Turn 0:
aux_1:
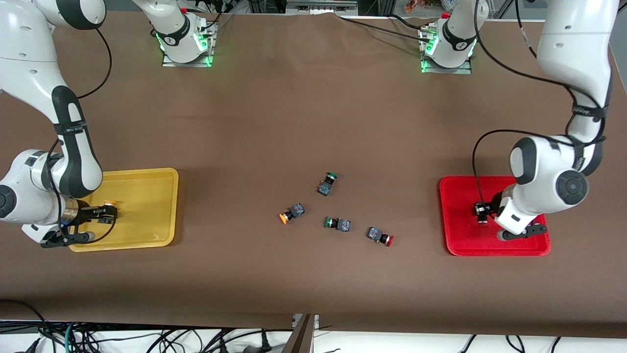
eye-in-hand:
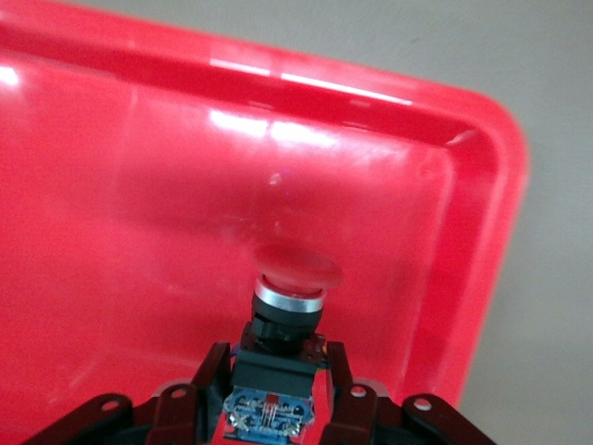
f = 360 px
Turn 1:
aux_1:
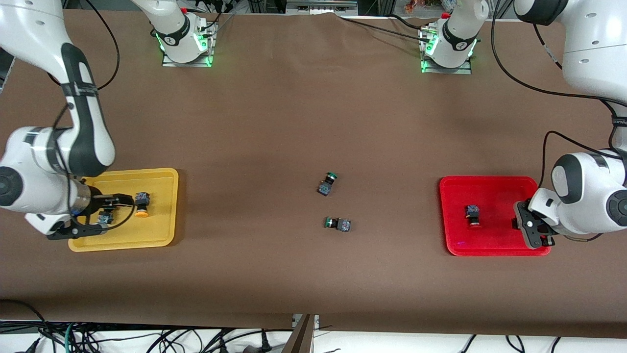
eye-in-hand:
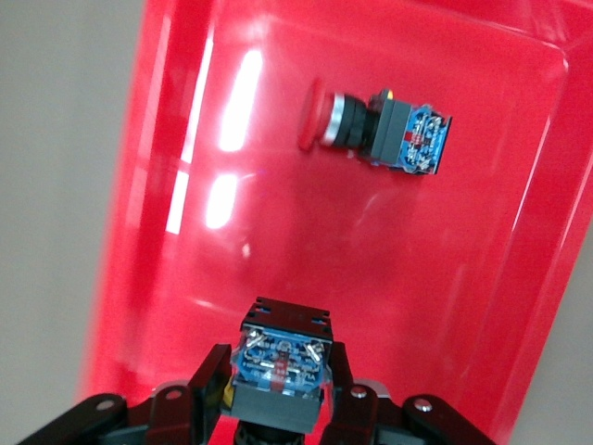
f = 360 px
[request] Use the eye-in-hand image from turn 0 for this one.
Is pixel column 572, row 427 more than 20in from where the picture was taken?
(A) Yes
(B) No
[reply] (B)
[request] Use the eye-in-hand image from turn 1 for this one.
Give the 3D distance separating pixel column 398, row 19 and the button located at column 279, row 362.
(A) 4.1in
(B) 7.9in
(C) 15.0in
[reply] (B)
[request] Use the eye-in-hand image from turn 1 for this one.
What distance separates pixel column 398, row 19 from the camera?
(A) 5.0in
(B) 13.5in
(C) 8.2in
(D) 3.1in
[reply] (C)
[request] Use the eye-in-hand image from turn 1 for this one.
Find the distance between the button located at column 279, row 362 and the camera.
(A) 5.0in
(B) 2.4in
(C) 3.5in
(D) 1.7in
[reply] (A)
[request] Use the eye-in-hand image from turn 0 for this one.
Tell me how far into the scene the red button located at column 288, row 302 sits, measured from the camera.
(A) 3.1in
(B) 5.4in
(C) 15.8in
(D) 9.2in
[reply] (B)
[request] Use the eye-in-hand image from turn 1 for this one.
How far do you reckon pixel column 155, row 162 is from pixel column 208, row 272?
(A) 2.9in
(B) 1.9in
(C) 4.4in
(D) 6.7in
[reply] (A)
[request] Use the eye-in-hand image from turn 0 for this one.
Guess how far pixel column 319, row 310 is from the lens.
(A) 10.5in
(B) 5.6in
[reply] (B)
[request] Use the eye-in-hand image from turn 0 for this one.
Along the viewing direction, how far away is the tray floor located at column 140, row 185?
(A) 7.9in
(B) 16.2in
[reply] (A)
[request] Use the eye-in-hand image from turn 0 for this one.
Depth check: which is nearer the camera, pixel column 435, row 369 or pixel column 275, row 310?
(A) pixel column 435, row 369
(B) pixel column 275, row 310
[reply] (B)
